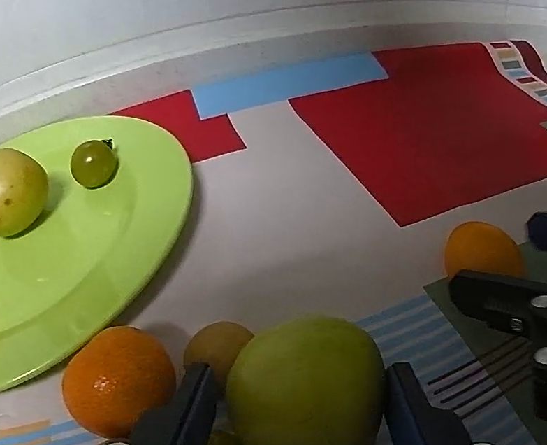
The distance between the lens and the spot at (32, 102) is 280 mm.
distance from the spot at (419, 292) to the spot at (333, 378) is roughly 90 mm
Between the spot at (109, 50) and the spot at (333, 378), the object deeper in the scene is the spot at (109, 50).
In this image, the depth of the spot at (30, 62) is roughly 273 mm.
When the spot at (419, 292) and the spot at (499, 430) are compared by camera distance, the farther is the spot at (419, 292).
